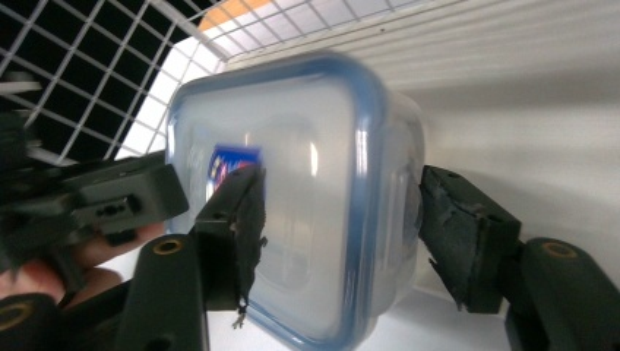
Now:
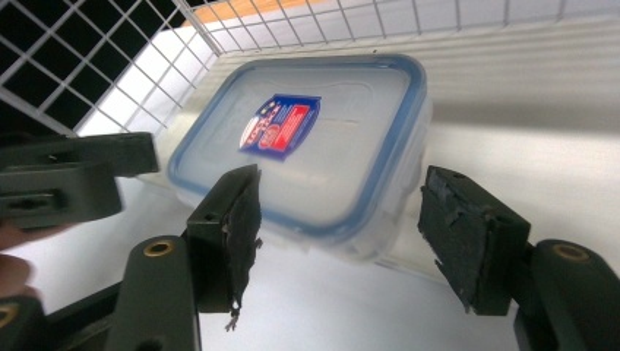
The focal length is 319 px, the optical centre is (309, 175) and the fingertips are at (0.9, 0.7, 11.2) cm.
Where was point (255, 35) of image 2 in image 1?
[255, 34]
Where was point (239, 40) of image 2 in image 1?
[241, 42]
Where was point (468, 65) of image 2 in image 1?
[496, 28]
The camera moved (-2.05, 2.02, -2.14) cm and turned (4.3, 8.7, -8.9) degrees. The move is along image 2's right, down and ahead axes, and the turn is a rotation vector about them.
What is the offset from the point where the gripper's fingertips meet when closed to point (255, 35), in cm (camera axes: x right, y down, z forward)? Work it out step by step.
Same point in image 1: (255, 34)
Lens distortion: small
Corrected for the turn = (255, 34) rotated by (-4.3, -8.7, 8.9) degrees = (227, 47)
Shift in x = 227 - 255 = -28 px
Pixels from centre = 227 - 309 = -82 px
Depth = (focal length × move right - pixels from centre × move ahead) / shift = (319 × (-2.05) - (-82) × (-2.14)) / (-28) = (-653.95 - 175.48) / (-28) = -829.43 / (-28) = 29.6 cm
Right of the camera = (x - centre x) × depth / focal length = (255 - 309) × 29.6 / 319 = -5.0 cm
Down from the camera = (y - centre y) × depth / focal length = (35 - 175) × 29.6 / 319 = -13.0 cm
Offset = (right, down, depth) - fingertips = (-5.0, -13.0, 29.6) - (0.9, 0.7, 11.2) = (-5.9, -13.7, 18.4) cm
Between the fingers? no
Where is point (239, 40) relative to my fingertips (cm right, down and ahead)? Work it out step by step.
Same point in image 1: (241, 42)
Lens distortion: small
Corrected for the turn = (241, 42) rotated by (-4.3, -8.7, 8.9) degrees = (212, 52)
Shift in x = 212 - 239 = -27 px
Pixels from centre = 212 - 309 = -97 px
Depth = (focal length × move right - pixels from centre × move ahead) / shift = (319 × (-2.05) - (-97) × (-2.14)) / (-27) = (-653.95 - 207.58) / (-27) = -861.53 / (-27) = 31.9 cm
Right of the camera = (x - centre x) × depth / focal length = (239 - 309) × 31.9 / 319 = -7.0 cm
Down from the camera = (y - centre y) × depth / focal length = (40 - 175) × 31.9 / 319 = -13.5 cm
Offset = (right, down, depth) - fingertips = (-7.0, -13.5, 31.9) - (0.9, 0.7, 11.2) = (-7.9, -14.2, 20.7) cm
Between the fingers? no
